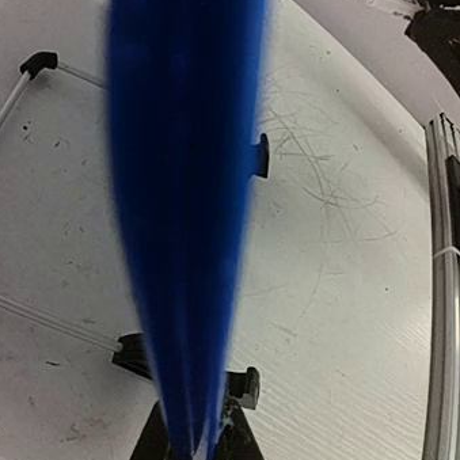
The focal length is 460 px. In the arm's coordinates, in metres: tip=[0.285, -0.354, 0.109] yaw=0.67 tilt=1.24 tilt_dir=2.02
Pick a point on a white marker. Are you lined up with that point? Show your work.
White marker: pixel (391, 0)
Spot straight below the gripper: (61, 453)
Error right in the image ~ 0.038 m
Error up in the image ~ 0.124 m
Image right, in the arm's axes = (cos(yaw), sin(yaw)) = (cos(0.67), sin(0.67)) = (0.784, 0.621)
Image up, in the arm's axes = (-sin(yaw), cos(yaw)) = (-0.621, 0.784)
Move = error right * image right + error up * image up = 0.038 * (0.784, 0.621) + 0.124 * (-0.621, 0.784) = (-0.047, 0.121) m
Goal = tip + move = (0.285, -0.354) + (-0.047, 0.121) = (0.238, -0.233) m
Distance to move = sqrt((-0.047)**2 + 0.121**2) = 0.130 m
Lined up (within 0.02 m)? 0.130 >= 0.02, so no
